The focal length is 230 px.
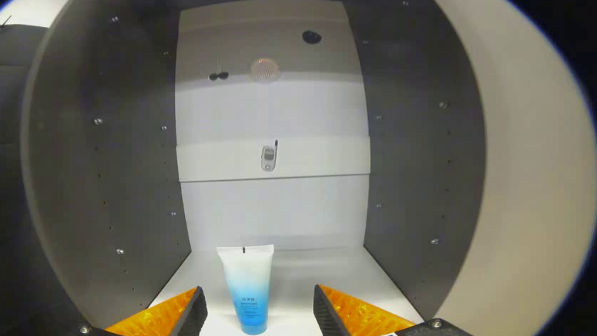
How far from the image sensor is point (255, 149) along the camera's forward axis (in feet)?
1.265

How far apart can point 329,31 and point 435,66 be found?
11.30 inches

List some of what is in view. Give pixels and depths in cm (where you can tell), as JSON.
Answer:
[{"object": "white-to-blue squeeze tube", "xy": [247, 288], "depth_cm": 17.8}, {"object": "opened door", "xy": [527, 197]}, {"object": "small metal fitting", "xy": [269, 156], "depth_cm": 38.8}, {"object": "cabinet", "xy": [107, 161], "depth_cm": 18.3}]

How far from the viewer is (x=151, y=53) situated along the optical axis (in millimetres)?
267

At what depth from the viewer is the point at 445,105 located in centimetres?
19.2

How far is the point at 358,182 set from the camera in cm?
40.3

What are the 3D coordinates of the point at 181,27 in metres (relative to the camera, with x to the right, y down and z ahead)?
(-0.224, -0.353, 0.358)

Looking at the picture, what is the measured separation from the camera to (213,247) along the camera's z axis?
1.281ft

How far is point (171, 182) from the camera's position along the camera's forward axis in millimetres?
344

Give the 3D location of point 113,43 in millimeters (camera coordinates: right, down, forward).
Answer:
(-202, -182, 167)

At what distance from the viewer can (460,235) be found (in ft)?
0.557

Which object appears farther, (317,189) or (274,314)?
(317,189)

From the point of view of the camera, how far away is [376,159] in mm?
374

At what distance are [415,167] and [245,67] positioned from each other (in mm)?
334

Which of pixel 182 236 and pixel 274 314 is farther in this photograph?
pixel 182 236

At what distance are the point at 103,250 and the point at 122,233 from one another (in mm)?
40

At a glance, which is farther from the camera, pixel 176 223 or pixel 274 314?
pixel 176 223

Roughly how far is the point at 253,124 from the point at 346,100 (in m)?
0.171
